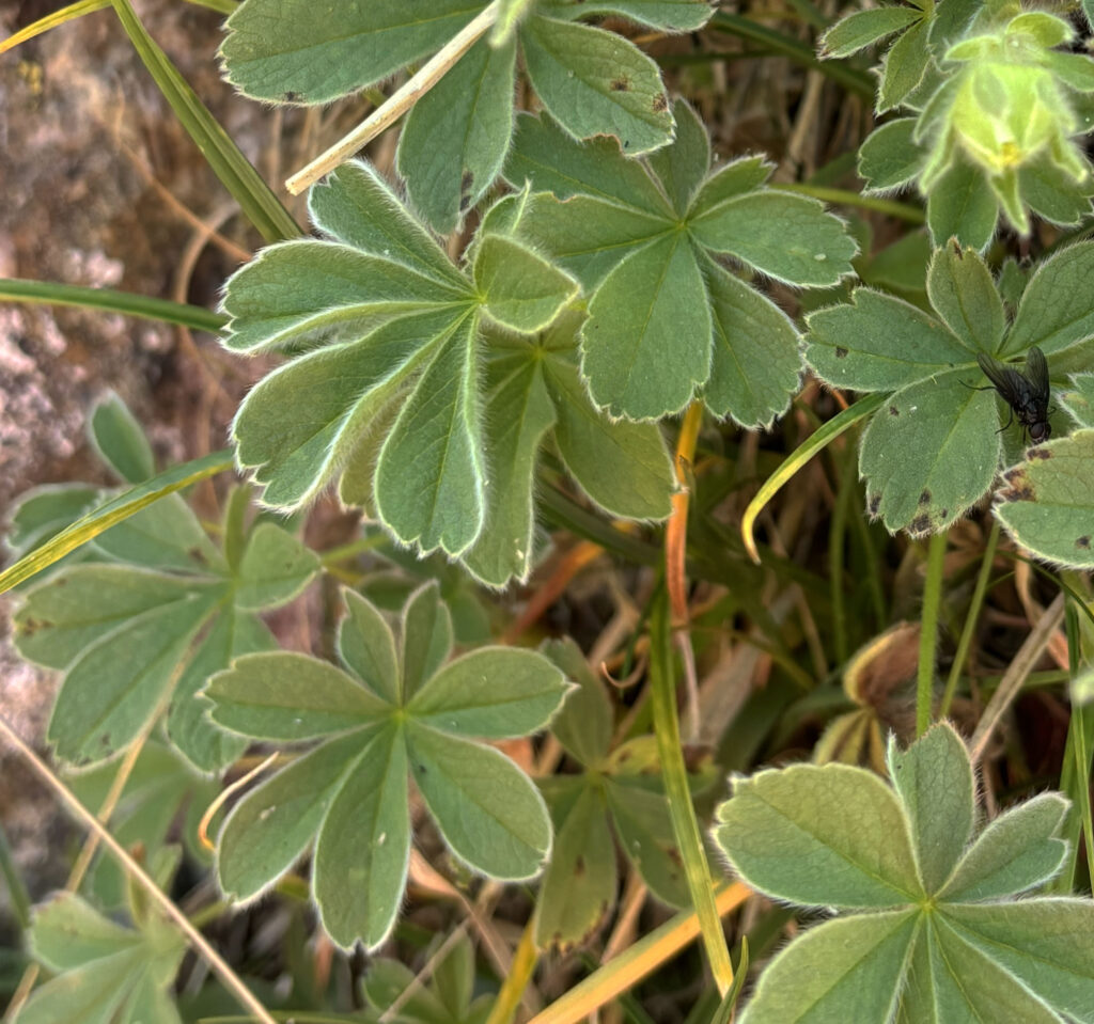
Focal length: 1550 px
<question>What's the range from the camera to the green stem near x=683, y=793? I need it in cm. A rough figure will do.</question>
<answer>Maybe 12 cm.</answer>
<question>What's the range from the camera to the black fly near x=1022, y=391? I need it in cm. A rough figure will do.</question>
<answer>Maybe 10 cm.</answer>
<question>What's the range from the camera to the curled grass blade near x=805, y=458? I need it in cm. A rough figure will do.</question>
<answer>Maybe 11 cm.</answer>
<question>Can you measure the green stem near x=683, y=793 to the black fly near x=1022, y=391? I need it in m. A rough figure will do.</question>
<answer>approx 0.04 m</answer>
